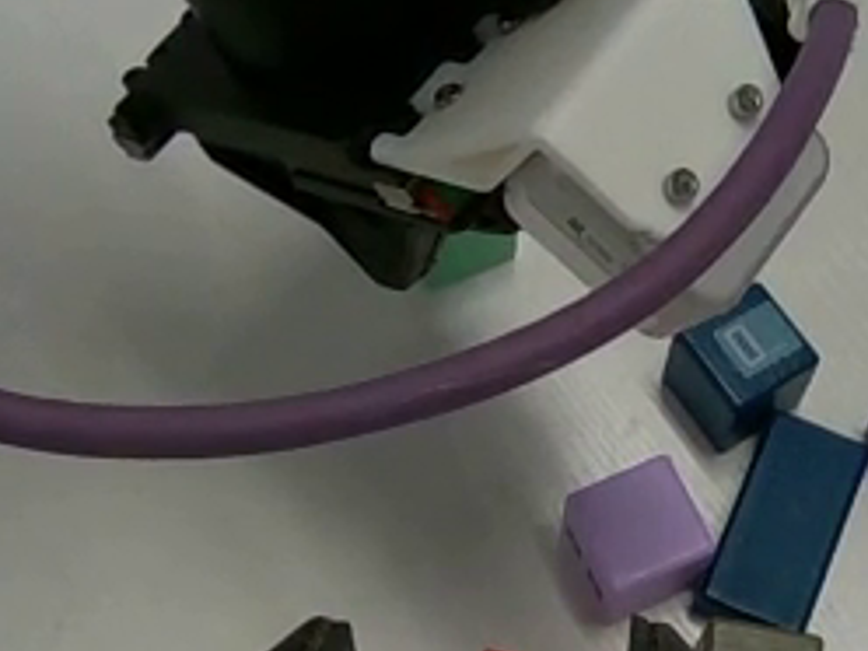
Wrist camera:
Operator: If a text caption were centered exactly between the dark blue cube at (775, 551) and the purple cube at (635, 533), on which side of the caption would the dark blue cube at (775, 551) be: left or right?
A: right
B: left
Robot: A
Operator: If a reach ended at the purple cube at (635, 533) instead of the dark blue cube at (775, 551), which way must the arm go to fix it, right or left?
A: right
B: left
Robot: A
